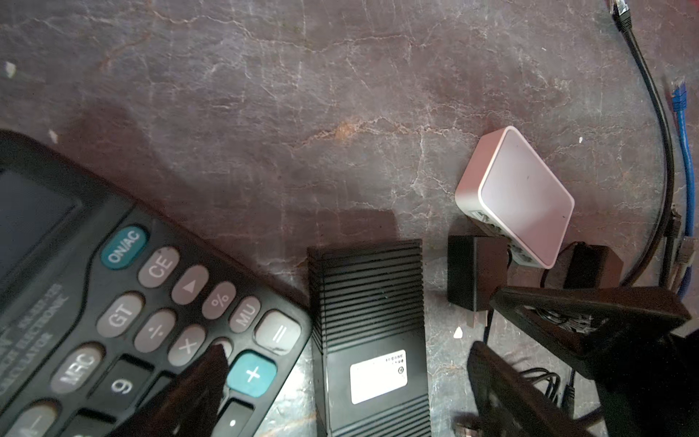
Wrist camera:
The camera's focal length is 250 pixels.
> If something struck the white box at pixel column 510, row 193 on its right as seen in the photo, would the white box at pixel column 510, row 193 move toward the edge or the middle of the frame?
the middle
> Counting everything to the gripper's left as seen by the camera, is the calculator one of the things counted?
yes
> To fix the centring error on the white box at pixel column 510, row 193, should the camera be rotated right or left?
right
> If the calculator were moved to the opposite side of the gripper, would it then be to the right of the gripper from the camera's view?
yes
